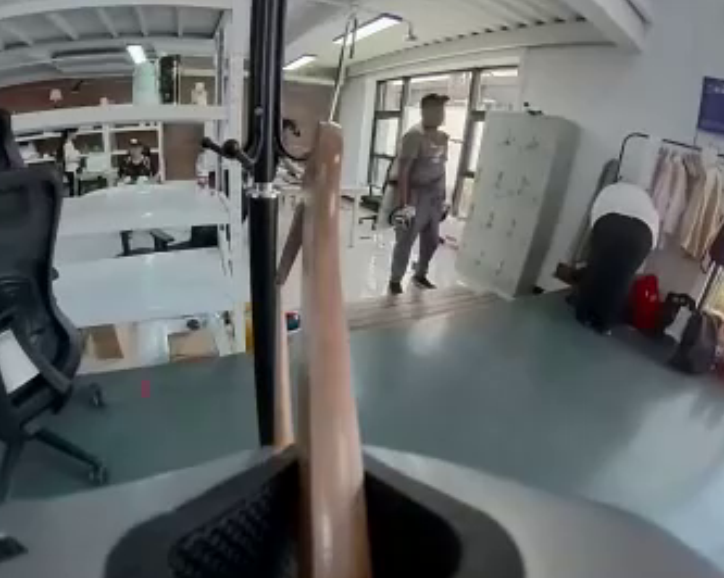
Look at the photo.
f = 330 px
From the camera, how far is the coat rack at pixel (x=275, y=64)?
0.42 m
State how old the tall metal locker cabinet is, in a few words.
Can't tell from the photo.
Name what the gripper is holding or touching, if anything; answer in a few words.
Can't tell; no gripper fingers are clearly visible.
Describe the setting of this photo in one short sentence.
It is a bright indoor workspace with a green floor, white shelving and large windows.
